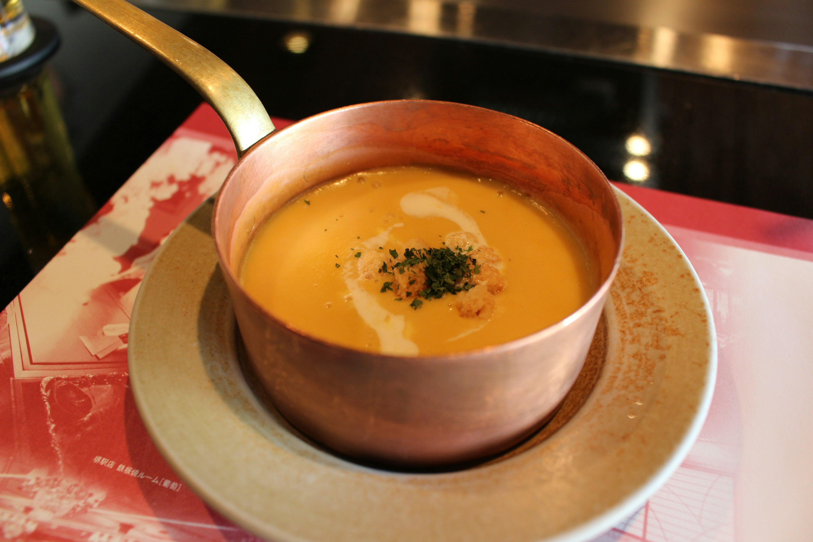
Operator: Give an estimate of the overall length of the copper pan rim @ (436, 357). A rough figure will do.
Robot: Approximately 10 cm
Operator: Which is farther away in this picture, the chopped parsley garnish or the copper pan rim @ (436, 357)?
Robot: The chopped parsley garnish
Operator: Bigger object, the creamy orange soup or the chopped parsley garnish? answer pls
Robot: The creamy orange soup
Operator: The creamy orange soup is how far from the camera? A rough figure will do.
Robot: Approximately 27 cm
